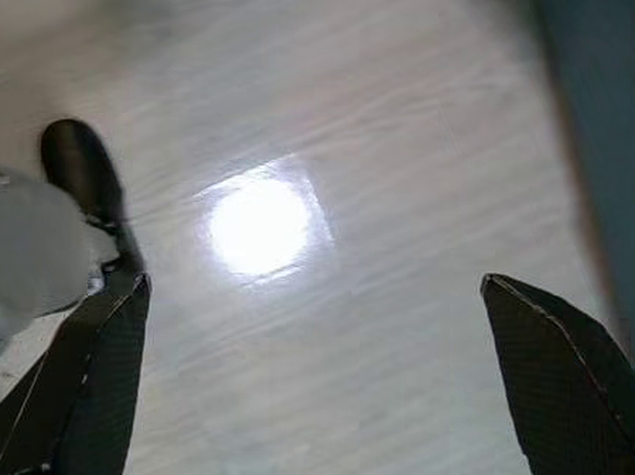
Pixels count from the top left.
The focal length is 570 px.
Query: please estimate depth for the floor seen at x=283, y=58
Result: That's 60.3cm.
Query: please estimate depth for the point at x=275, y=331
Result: That's 65.8cm.
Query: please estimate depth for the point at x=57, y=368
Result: That's 7.4cm.
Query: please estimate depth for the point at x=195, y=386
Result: That's 65.7cm.
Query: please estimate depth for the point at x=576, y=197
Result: That's 67.9cm.
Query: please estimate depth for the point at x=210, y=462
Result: That's 67.5cm.
